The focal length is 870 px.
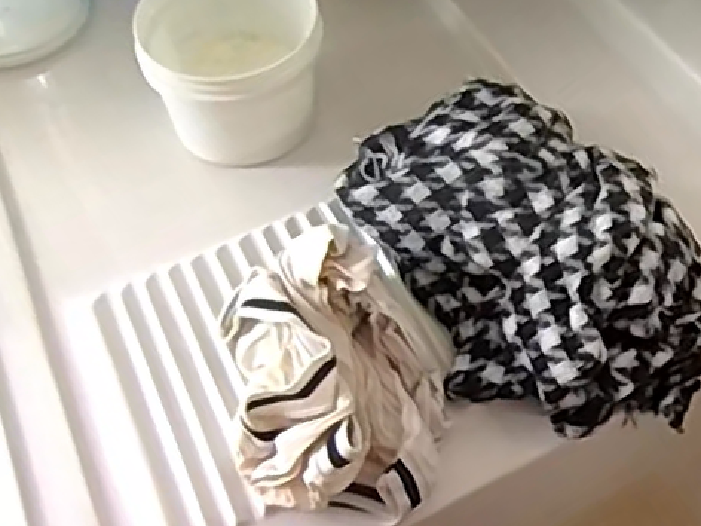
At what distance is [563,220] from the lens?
0.487 m

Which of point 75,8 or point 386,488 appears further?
point 75,8

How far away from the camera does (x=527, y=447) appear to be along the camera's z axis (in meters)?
0.508

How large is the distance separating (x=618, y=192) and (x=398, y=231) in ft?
0.442

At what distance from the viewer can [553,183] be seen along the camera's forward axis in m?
0.503

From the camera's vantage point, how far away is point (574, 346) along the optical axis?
0.466 m

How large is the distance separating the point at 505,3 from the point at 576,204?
0.269 m

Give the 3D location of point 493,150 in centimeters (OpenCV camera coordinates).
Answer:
(8.6, -6.7, 51.5)

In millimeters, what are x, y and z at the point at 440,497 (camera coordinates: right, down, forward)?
(52, 134, 503)

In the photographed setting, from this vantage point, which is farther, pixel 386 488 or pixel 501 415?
pixel 501 415

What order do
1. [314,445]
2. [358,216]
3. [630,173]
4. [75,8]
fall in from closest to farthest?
[314,445], [630,173], [358,216], [75,8]

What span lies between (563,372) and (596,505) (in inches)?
8.43

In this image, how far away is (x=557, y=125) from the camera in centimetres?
54.9

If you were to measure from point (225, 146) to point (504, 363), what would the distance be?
0.243 metres

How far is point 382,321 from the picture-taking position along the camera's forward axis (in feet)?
1.659

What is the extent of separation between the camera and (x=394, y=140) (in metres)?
0.558

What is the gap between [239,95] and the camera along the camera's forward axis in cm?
55.3

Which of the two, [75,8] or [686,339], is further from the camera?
[75,8]

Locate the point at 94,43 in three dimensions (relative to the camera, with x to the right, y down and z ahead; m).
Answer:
(-0.210, -0.181, 0.712)

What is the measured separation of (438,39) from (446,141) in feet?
0.636

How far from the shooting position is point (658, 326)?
1.569ft

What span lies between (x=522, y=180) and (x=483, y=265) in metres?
0.055

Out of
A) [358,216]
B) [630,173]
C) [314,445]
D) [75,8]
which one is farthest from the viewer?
[75,8]
